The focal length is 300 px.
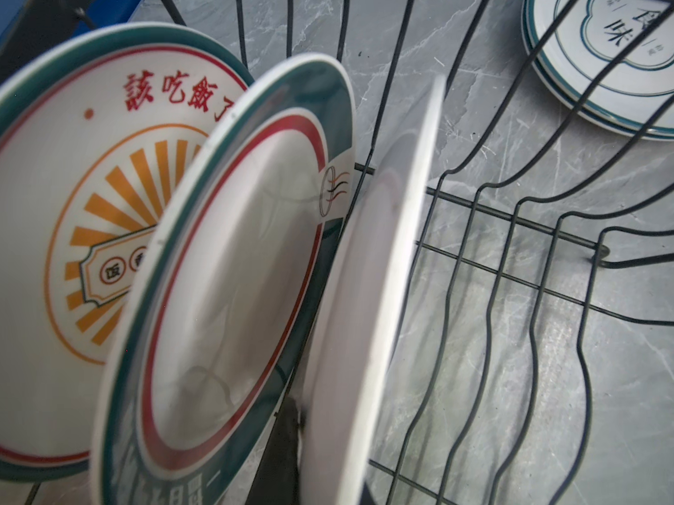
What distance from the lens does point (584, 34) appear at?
258mm

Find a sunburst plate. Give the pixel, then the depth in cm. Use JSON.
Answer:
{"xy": [32, 225], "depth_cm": 7.7}

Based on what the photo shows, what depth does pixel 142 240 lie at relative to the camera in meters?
0.11

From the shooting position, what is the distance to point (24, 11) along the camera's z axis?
82mm

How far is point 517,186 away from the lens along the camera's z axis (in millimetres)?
241

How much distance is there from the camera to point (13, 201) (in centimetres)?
7.2

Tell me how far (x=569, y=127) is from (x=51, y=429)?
0.35 meters

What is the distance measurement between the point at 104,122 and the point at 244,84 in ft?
0.21

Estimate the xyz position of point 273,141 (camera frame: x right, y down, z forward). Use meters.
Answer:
(-0.021, -0.033, 0.093)

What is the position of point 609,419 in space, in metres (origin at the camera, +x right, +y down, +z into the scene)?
(0.175, 0.101, 0.213)

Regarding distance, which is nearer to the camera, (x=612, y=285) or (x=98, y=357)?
(x=98, y=357)

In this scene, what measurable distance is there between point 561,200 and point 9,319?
31.2 centimetres

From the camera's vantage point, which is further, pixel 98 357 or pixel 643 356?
pixel 643 356

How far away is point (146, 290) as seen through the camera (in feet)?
0.19

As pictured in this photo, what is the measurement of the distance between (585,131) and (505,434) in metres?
0.22

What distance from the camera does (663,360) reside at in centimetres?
22.0

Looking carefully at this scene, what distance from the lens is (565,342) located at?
22.1cm
